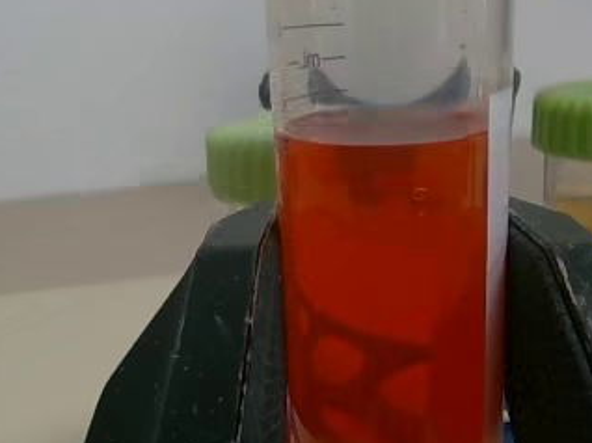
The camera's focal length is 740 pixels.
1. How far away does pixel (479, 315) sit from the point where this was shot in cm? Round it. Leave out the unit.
8
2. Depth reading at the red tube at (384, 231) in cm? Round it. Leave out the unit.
8
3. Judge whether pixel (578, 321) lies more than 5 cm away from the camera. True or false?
true
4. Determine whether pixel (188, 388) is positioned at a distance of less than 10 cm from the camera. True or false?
true
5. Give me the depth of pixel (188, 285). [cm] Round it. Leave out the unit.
7
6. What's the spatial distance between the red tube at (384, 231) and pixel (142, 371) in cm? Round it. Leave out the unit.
3
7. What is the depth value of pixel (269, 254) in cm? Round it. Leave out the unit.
8
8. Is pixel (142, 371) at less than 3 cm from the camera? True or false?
false
